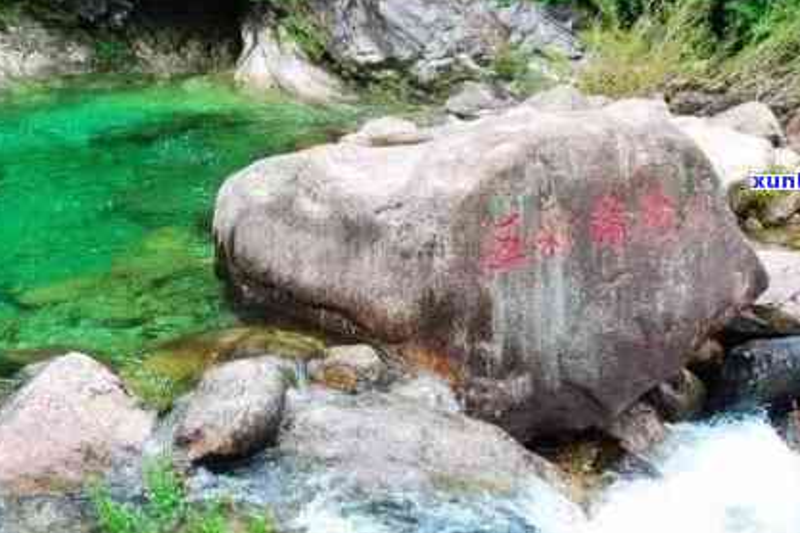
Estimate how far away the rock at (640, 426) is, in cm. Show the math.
Edge pixels: (620, 447), (657, 411)
Physical size ~ 25.2 cm
Size in the image = sqrt((657 - 620)**2 + (447 - 411)**2) = 52 px
Focal length ~ 990 px
Depth = focal length * physical size / size in the image = 990 * 25.2 / 52 = 479.8 cm
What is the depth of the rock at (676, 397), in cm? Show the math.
Edge pixels: (659, 412), (703, 382)
Physical size ~ 27.4 cm
Size in the image = sqrt((703 - 659)**2 + (412 - 382)**2) = 53 px
Depth = focal length * physical size / size in the image = 990 * 27.4 / 53 = 511.8 cm
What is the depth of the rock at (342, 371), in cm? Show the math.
Edge pixels: (306, 368), (387, 368)
Physical size ~ 39.7 cm
Size in the image = 387 - 306 = 81 px
Depth = focal length * physical size / size in the image = 990 * 39.7 / 81 = 485.2 cm
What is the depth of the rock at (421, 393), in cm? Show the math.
Edge pixels: (390, 385), (463, 408)
Physical size ~ 36.5 cm
Size in the image = sqrt((463 - 390)**2 + (408 - 385)**2) = 77 px
Depth = focal length * physical size / size in the image = 990 * 36.5 / 77 = 469.3 cm
